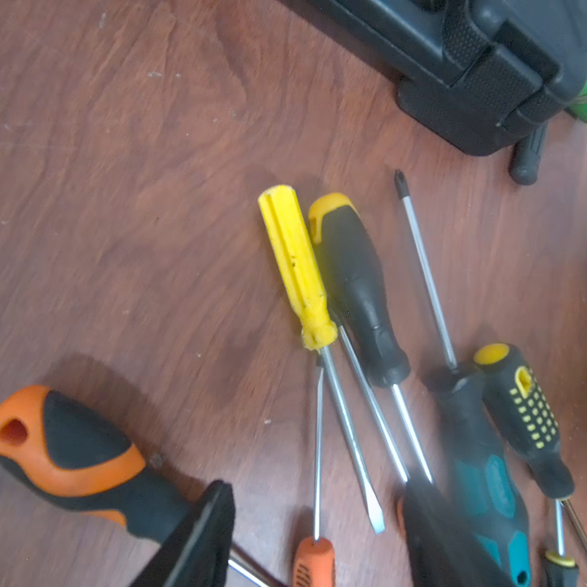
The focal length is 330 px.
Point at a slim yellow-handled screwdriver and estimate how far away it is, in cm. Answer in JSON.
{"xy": [278, 202], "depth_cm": 14.0}
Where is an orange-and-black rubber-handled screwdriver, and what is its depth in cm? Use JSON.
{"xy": [66, 453], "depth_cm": 10.1}
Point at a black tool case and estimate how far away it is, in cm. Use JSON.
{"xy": [490, 59], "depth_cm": 14.3}
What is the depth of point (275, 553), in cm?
14.6
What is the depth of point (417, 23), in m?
0.14
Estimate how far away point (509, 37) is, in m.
0.14
